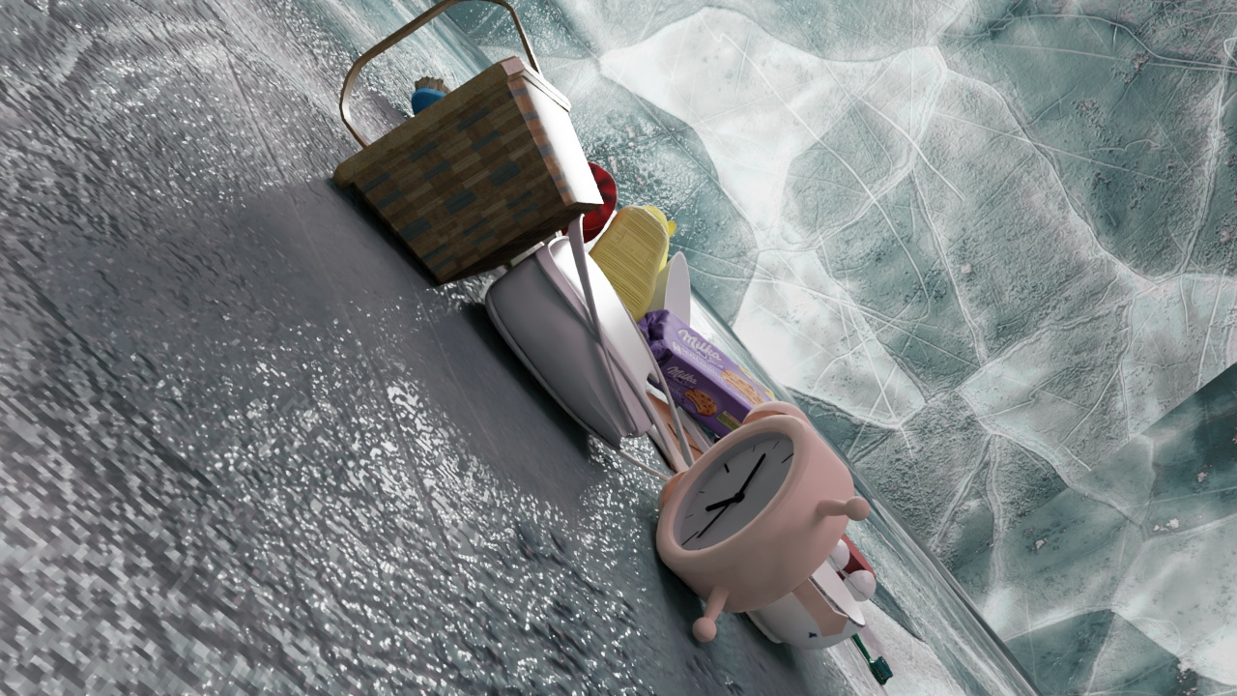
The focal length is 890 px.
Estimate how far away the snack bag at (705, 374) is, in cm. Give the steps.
Opposite edges: (638, 321), (748, 413)
True size ≈ 16.5 cm
Size in pixels = sqrt((748 - 638)^2 + (413 - 321)^2) = 143 px
Distance from the camera = focal length * true size / size in pixels = 890 * 16.5 / 143 = 102.7 cm
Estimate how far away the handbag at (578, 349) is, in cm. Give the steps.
Opposite edges: (536, 246), (663, 479)
True size ≈ 21.0 cm
Size in pixels = sqrt((663 - 536)^2 + (479 - 246)^2) = 265 px
Distance from the camera = focal length * true size / size in pixels = 890 * 21.0 / 265 = 70.5 cm
